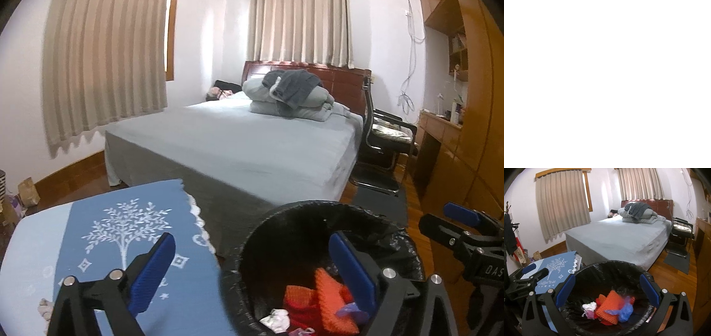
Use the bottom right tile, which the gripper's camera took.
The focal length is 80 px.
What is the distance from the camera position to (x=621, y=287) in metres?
0.36

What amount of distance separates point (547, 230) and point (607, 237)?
1.85 m

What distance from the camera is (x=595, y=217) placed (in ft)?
8.22

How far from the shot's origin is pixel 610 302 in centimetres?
27.9

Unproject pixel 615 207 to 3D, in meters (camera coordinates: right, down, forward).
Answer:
(0.283, -1.774, 2.703)

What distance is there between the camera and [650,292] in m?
0.08

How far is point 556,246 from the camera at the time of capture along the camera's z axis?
1954mm

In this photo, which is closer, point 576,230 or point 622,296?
point 622,296

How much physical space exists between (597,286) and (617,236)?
21.83 inches

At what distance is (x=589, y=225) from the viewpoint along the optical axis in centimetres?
161.4

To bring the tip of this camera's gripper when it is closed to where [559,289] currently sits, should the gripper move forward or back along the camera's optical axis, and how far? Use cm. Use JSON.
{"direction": "back", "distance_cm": 5.8}

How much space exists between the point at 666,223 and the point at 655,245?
0.91 m

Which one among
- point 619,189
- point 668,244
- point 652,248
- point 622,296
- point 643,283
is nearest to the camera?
point 643,283

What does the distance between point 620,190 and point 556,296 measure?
2.99m

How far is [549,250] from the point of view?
1822 mm

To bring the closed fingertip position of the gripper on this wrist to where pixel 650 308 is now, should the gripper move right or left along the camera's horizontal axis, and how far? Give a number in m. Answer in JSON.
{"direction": "right", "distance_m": 0.117}

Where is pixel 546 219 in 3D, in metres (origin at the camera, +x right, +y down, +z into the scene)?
(-1.603, -0.878, 1.457)

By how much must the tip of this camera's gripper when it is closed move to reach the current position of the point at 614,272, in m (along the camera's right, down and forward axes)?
(0.027, 0.055, 0.235)

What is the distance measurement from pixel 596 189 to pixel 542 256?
281.5 cm

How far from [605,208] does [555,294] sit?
307.1 cm

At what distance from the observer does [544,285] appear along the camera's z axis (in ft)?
0.95

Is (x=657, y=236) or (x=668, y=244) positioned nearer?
(x=657, y=236)

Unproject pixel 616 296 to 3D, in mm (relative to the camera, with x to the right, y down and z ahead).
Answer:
(36, 193, 313)

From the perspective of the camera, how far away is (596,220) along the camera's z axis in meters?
2.56

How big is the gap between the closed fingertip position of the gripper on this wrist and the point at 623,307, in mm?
188

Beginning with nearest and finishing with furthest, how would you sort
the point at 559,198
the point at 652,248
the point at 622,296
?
1. the point at 622,296
2. the point at 652,248
3. the point at 559,198

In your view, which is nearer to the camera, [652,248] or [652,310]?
[652,310]
